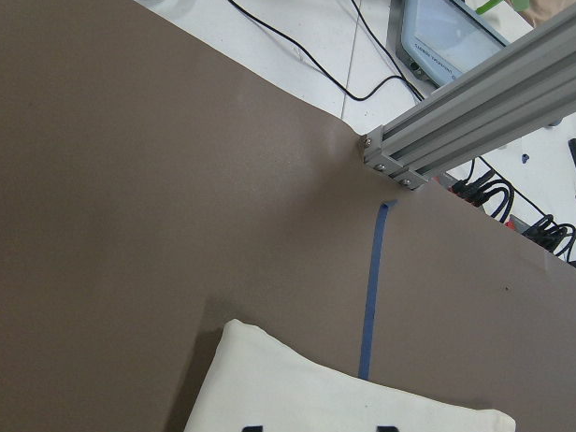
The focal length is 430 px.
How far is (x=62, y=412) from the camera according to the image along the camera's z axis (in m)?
0.223

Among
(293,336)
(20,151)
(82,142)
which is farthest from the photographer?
(293,336)

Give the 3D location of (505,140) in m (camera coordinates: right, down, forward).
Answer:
(0.169, -0.059, 0.338)

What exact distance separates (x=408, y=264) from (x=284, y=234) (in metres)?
0.132

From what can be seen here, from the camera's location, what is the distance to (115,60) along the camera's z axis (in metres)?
0.298

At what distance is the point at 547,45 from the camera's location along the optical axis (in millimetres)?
264

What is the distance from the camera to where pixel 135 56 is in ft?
1.009

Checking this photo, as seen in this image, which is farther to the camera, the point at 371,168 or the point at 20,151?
the point at 371,168

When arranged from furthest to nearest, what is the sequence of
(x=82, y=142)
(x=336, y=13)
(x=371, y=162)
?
(x=336, y=13)
(x=371, y=162)
(x=82, y=142)

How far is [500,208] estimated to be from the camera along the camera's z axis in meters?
0.550

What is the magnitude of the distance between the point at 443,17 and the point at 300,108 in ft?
1.687

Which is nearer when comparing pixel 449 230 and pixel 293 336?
pixel 293 336

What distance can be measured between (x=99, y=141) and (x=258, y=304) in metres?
0.149

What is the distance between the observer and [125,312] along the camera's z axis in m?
0.254

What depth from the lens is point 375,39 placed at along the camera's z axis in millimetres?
657

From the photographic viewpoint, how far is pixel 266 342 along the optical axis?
295 mm

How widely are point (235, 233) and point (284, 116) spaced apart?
0.384 ft

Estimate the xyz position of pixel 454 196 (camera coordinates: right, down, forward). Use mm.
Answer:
(179, -21, 465)

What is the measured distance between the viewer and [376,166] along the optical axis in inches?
15.53

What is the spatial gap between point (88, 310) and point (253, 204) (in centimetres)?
13.3

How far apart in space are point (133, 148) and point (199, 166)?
0.046 meters

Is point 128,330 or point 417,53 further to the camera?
point 417,53

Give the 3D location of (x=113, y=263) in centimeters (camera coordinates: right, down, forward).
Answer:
(-10.3, 2.8, 25.9)
